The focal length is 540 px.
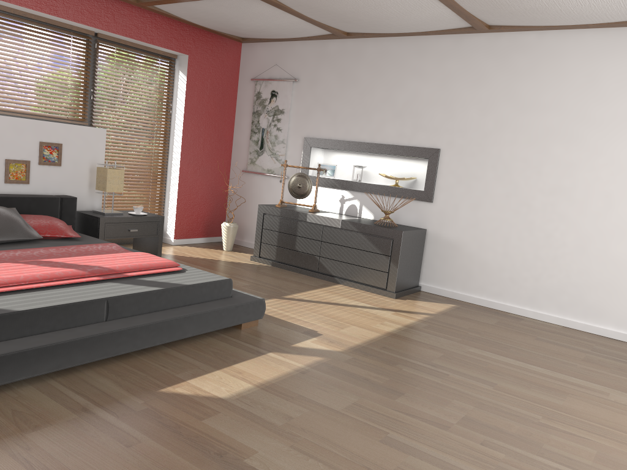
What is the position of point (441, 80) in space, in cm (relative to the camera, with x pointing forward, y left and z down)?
(507, -120, -144)

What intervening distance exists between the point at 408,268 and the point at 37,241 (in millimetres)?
3081

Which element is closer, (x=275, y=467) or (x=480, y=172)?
(x=275, y=467)

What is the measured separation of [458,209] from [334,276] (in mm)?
1328

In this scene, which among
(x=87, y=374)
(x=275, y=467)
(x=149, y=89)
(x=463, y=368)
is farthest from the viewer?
(x=149, y=89)

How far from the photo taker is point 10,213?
12.8 ft

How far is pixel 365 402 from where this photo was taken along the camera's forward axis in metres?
2.63

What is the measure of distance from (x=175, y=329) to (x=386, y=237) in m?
2.41

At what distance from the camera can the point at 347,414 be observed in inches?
98.0

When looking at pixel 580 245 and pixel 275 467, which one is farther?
pixel 580 245

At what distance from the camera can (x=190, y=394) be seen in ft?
8.22

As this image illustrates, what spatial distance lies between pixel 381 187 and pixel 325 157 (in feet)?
3.21

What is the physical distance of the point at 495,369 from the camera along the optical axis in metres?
3.29

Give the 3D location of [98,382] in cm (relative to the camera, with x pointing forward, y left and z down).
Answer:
(252, 99, 69)

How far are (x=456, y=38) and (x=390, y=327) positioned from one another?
279 cm

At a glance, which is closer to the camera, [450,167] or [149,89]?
[450,167]

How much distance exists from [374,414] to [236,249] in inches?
159

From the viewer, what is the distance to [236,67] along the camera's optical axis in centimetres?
649

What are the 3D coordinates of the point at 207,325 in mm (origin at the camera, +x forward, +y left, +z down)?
(3201, 623, 536)

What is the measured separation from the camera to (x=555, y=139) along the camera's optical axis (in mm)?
4520

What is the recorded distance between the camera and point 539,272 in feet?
15.2

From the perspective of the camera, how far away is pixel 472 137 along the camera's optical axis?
4928mm

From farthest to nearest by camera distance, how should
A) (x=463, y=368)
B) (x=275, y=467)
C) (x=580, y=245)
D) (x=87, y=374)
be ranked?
(x=580, y=245) → (x=463, y=368) → (x=87, y=374) → (x=275, y=467)
